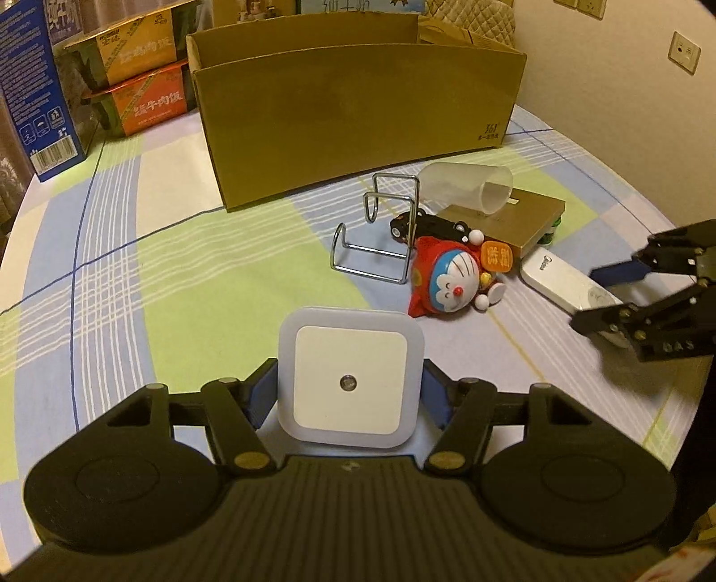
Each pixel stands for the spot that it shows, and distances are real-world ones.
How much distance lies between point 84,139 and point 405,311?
1.619ft

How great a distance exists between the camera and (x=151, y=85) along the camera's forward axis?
32.8 cm

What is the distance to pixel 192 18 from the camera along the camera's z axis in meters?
0.297

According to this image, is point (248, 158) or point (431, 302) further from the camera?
point (248, 158)

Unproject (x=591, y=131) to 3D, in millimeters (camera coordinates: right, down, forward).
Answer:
(699, -441, 701)

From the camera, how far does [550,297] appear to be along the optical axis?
21.9 centimetres

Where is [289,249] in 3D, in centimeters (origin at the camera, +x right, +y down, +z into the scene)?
(-4.6, -2.6, 24.7)

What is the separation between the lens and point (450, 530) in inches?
1.62

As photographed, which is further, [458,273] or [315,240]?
[315,240]

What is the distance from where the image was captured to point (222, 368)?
0.186m

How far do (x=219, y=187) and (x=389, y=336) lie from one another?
0.642 feet

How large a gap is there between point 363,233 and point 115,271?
8.29 inches

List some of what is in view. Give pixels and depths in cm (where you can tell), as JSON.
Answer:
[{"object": "white square night light", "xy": [351, 381], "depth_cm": 13.3}, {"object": "flat gold box", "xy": [515, 220], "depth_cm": 22.9}, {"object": "big open cardboard box", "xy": [358, 112], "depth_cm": 25.0}, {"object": "black toy car", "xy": [430, 224], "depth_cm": 24.1}, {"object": "Doraemon toy", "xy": [452, 282], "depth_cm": 18.4}, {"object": "clear cup", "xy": [470, 184]}]

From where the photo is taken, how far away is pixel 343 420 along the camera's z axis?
5.06 inches

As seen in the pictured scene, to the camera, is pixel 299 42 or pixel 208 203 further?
pixel 299 42

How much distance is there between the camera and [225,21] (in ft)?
1.101

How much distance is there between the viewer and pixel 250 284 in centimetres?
22.6

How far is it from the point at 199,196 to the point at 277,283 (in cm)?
13.5
